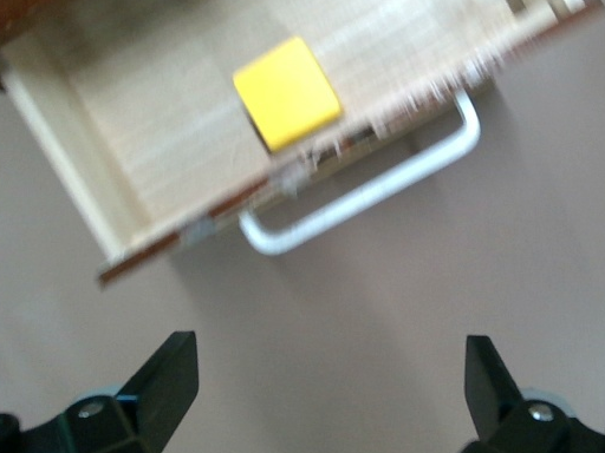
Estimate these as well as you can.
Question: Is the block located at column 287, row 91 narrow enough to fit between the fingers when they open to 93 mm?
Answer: yes

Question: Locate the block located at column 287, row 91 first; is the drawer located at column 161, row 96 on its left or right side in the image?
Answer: left

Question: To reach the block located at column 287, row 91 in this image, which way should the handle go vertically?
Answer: up

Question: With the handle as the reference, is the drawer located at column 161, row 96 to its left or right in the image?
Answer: left

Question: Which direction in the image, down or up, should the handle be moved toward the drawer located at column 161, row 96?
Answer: up

